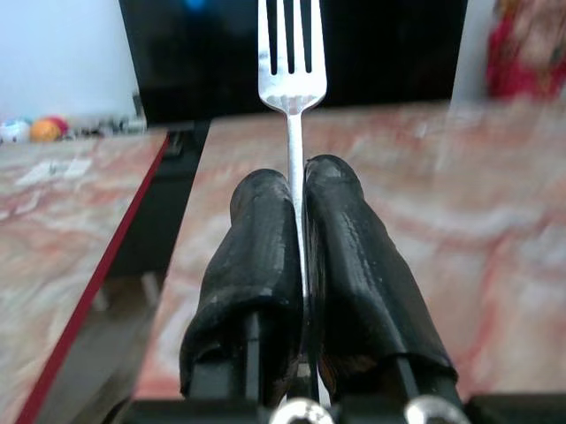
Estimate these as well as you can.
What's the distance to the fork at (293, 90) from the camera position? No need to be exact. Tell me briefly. About 12 centimetres.
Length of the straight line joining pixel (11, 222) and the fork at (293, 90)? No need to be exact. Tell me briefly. Around 49 centimetres, point to point.
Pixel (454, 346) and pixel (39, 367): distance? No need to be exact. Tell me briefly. 30 centimetres or so.
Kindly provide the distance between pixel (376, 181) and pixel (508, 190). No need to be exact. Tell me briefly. roughly 17 centimetres
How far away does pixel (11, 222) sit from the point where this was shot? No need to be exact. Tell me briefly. 46 centimetres or so.
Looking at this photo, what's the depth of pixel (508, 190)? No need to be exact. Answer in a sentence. Pixel (508, 190) sits about 46 centimetres away.
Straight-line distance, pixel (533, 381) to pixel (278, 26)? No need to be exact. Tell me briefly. About 27 centimetres apart.
